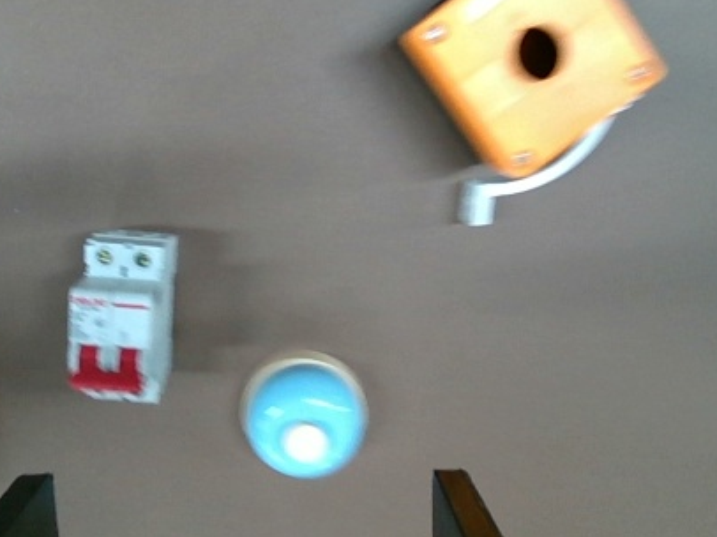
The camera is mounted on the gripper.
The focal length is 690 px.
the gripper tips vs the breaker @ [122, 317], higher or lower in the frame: lower
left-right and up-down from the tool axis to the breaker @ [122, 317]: 2.3 inches to the left and 0.4 inches up
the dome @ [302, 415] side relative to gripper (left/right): right
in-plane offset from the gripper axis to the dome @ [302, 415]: 0.8 inches to the right and 1.8 inches down
